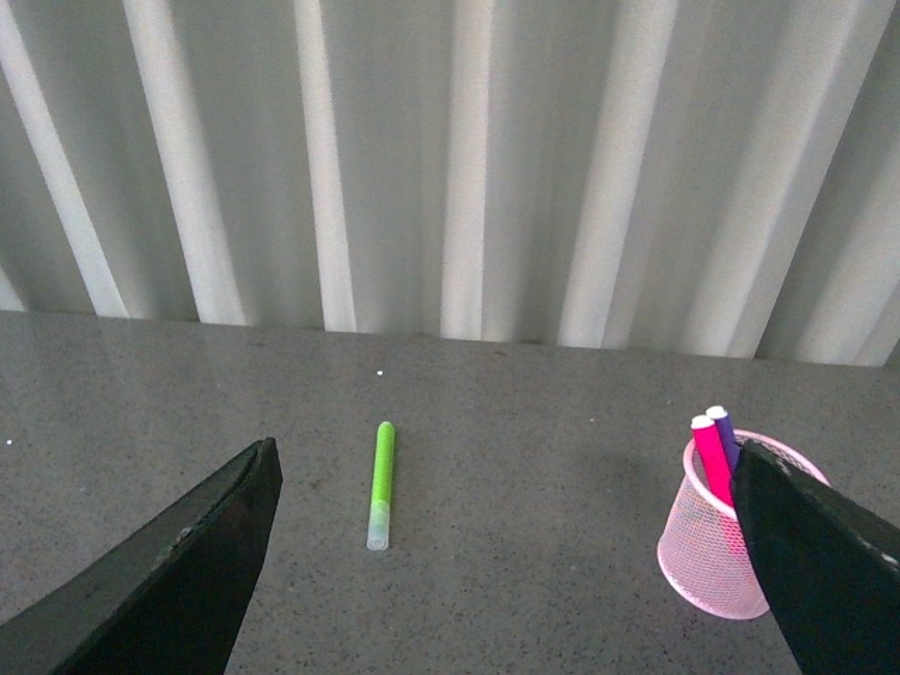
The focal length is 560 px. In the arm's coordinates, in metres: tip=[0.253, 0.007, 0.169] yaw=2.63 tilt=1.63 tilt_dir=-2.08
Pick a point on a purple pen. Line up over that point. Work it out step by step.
Purple pen: pixel (720, 415)
Going straight down, the gripper lands: below the picture
Gap right in the picture ≈ 0.177 m
Gap up in the picture ≈ 0.231 m
Picture right, in the arm's axes = (cos(yaw), sin(yaw)) = (cos(2.63), sin(2.63)) = (-0.872, 0.490)
Picture up, in the arm's axes = (-sin(yaw), cos(yaw)) = (-0.490, -0.872)
Move = gap right × picture right + gap up × picture up = 0.177 × (-0.872, 0.490) + 0.231 × (-0.490, -0.872) = (-0.268, -0.115) m
Target = tip + move = (0.253, 0.007) + (-0.268, -0.115) = (-0.015, -0.108) m
Length of the move = √((-0.268)² + (-0.115)²) = 0.292 m
Lined up to begin with (within 0.02 m)? 0.292 ≥ 0.02, so no
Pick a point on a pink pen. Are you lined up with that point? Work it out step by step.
Pink pen: pixel (708, 442)
Going straight down, the gripper lands: below the picture
Gap right in the picture ≈ 0.168 m
Gap up in the picture ≈ 0.220 m
Picture right, in the arm's axes = (cos(yaw), sin(yaw)) = (cos(2.63), sin(2.63)) = (-0.872, 0.490)
Picture up, in the arm's axes = (-sin(yaw), cos(yaw)) = (-0.490, -0.872)
Move = gap right × picture right + gap up × picture up = 0.168 × (-0.872, 0.490) + 0.220 × (-0.490, -0.872) = (-0.254, -0.110) m
Target = tip + move = (0.253, 0.007) + (-0.254, -0.110) = (-0.001, -0.103) m
Length of the move = √((-0.254)² + (-0.110)²) = 0.277 m
Lined up (within 0.02 m)? 0.277 ≥ 0.02, so no
